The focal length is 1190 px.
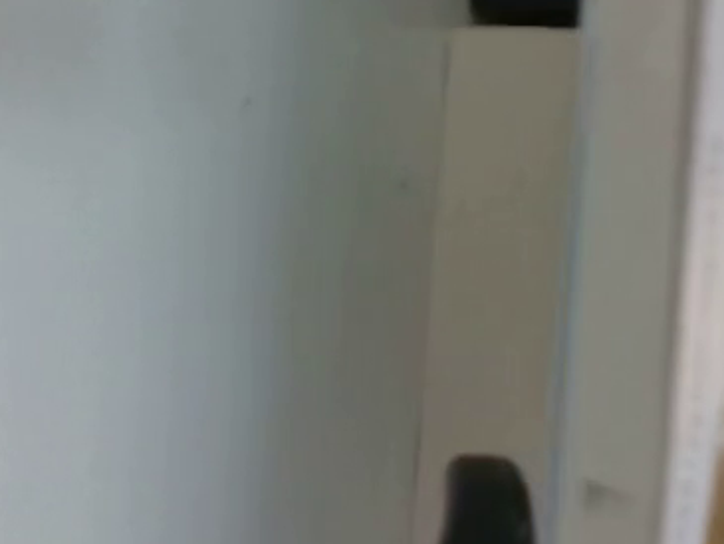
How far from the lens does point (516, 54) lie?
0.241 m

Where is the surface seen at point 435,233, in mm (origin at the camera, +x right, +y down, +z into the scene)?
(16, -8, 256)

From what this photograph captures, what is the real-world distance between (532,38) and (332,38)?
0.143 feet

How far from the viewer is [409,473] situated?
0.256 metres

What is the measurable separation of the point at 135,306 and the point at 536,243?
0.092 metres

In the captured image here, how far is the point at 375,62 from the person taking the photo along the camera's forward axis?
23.4cm

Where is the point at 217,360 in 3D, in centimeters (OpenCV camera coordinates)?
(-2.4, 1.4, 19.4)

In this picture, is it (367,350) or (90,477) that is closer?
(90,477)

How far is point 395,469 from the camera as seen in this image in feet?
0.824

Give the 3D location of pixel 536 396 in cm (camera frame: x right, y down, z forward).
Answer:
(3.4, 2.5, 23.8)

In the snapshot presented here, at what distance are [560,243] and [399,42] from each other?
0.052 metres

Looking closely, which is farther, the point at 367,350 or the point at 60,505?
the point at 367,350

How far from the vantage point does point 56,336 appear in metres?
0.163

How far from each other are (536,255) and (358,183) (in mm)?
39

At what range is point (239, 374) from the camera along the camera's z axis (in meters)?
0.200

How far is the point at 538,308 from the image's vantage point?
237mm

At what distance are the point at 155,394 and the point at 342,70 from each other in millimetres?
75

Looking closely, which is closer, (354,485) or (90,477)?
(90,477)

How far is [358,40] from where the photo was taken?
0.227 meters

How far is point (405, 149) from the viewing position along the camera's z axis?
246mm

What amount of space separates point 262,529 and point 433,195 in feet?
0.272
